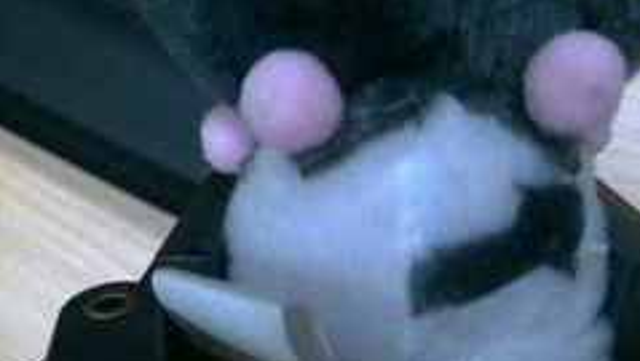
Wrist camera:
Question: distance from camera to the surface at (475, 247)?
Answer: I'd estimate 6.4 cm.

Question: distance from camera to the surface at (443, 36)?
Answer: I'd estimate 6.4 cm.

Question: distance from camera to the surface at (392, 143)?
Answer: I'd estimate 6.5 cm.

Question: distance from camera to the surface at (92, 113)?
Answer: I'd estimate 22.2 cm.

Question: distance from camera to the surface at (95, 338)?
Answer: I'd estimate 6.8 cm.

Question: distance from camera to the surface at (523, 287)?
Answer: I'd estimate 6.7 cm.

